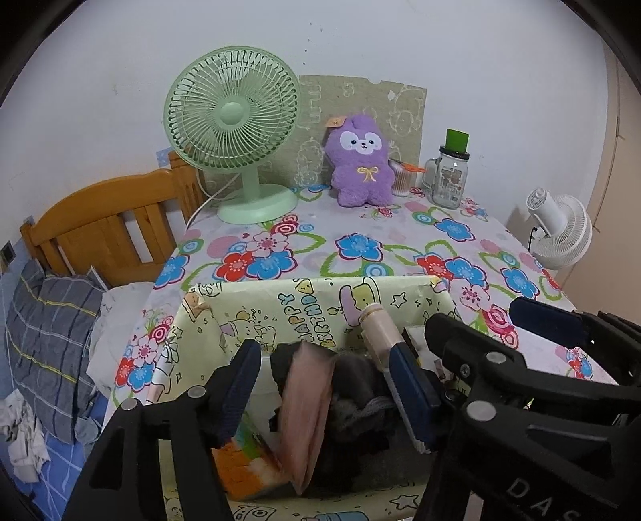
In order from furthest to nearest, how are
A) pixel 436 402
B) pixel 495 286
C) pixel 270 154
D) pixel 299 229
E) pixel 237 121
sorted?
pixel 299 229
pixel 270 154
pixel 495 286
pixel 237 121
pixel 436 402

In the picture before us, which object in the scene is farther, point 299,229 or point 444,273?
point 299,229

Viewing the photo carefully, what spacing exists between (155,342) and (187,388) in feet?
0.501

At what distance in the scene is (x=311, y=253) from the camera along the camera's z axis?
1.220 ft

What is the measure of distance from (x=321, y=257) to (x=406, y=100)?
1.548 ft

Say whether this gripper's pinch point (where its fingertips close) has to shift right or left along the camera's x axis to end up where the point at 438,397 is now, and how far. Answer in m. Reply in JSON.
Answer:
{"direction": "right", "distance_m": 0.038}

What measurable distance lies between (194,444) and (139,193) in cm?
69.0

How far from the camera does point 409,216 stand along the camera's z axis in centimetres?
47.4

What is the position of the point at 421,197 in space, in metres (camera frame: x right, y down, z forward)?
(0.246, -0.207, 0.558)

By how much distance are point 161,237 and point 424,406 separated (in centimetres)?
74.2

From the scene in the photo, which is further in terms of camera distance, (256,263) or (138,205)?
(138,205)

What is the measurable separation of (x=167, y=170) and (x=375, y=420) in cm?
64.4

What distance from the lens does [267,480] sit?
92 millimetres

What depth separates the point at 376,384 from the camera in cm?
12.8

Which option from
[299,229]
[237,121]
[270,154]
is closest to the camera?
[237,121]

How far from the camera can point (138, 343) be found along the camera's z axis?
236 millimetres

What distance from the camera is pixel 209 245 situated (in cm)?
39.3

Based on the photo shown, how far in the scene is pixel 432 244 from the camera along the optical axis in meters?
0.394

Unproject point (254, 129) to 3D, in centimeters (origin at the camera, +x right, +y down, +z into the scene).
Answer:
(-10.2, -22.6, 31.0)

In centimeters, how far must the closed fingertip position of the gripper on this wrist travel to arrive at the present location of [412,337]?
6.9

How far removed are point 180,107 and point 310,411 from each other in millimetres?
410

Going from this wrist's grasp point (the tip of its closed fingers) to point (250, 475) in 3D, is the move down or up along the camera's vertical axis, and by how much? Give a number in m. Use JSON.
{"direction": "down", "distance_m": 0.066}

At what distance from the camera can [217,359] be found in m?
0.187

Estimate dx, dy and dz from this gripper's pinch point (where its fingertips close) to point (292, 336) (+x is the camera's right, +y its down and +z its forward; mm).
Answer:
(-25, 12, 70)

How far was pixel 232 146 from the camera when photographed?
0.319m

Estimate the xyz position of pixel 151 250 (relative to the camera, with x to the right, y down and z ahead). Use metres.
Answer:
(-0.523, -0.090, 0.616)

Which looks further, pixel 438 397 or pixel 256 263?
pixel 256 263
